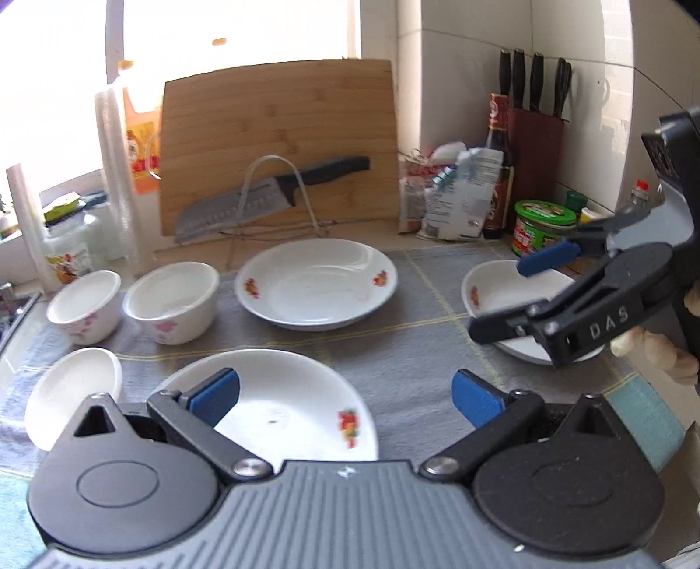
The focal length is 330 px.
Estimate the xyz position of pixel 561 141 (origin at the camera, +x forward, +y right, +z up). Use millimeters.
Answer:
(427, 375, 261)

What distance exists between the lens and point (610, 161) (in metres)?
0.35

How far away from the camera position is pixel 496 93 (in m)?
0.47

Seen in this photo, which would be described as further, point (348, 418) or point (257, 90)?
point (257, 90)

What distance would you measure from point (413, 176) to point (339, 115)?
0.16m

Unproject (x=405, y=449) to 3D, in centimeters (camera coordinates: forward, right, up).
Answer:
(21.6, 4.4, -11.6)

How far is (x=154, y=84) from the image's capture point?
0.39 meters

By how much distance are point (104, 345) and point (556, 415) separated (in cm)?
40.7

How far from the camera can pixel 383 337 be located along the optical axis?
1.044 feet

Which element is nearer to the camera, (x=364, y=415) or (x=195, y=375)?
(x=364, y=415)

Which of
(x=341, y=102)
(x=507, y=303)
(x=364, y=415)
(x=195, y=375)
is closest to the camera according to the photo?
(x=364, y=415)

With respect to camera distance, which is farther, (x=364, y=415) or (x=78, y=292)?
(x=78, y=292)

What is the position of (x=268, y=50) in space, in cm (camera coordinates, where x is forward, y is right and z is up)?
(49.8, -15.4, 47.9)

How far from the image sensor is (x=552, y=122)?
1.315 ft

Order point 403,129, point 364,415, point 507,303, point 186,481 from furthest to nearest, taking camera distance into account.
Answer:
point 403,129
point 507,303
point 364,415
point 186,481

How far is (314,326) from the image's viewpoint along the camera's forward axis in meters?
0.29

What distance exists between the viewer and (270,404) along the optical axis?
24.3 cm

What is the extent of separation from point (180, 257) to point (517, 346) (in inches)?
19.19

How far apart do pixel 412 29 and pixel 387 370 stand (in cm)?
54.7

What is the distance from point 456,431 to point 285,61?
498 millimetres

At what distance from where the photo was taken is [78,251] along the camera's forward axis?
0.36 meters

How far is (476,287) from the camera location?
1.153 ft

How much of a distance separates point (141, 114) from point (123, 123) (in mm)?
72
